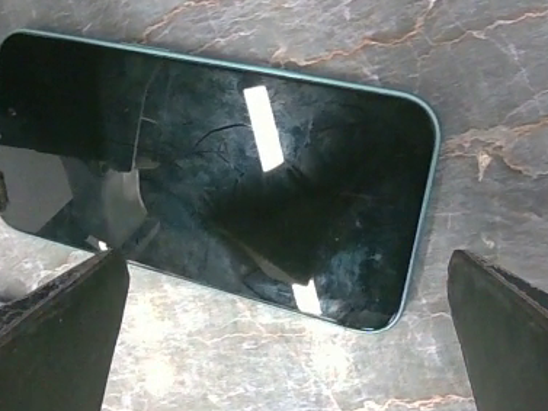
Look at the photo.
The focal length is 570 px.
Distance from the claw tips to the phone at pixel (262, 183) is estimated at 3 cm.
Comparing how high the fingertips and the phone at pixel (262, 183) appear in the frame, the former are lower.
